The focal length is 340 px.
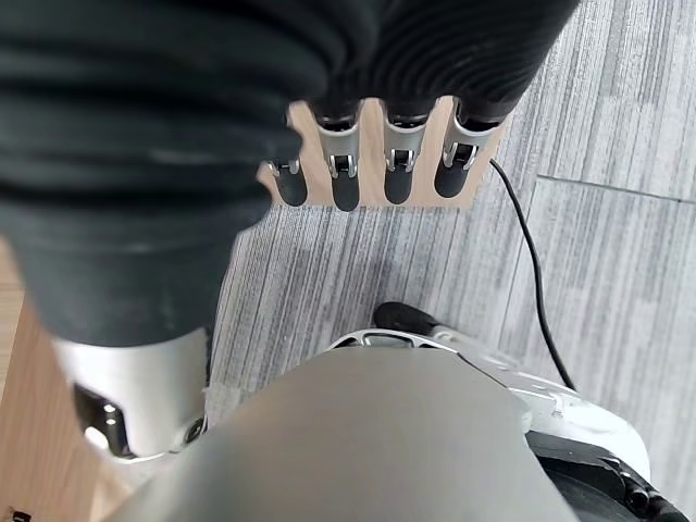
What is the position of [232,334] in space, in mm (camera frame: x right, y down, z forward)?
(-169, 98, 585)

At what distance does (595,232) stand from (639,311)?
13.0cm

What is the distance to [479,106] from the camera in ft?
0.320

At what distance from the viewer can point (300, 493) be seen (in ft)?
0.287

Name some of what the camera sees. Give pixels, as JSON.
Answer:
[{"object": "grey carpet", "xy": [609, 251]}]

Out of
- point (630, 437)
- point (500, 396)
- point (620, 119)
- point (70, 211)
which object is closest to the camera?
point (70, 211)

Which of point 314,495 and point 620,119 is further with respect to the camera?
point 620,119

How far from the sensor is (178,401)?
0.289 ft

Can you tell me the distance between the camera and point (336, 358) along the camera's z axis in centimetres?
16.6

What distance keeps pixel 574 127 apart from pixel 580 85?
0.070 meters

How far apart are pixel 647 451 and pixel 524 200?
40.1 centimetres

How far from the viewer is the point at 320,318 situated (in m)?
0.565

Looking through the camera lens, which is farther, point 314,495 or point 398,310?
point 398,310

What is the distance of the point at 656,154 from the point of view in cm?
50.5

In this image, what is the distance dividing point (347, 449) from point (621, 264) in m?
0.586

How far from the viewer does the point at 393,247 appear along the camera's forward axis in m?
0.555

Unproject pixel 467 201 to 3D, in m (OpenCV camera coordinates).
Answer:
(0.215, -0.119, 0.539)

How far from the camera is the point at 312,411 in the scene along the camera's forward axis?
120mm
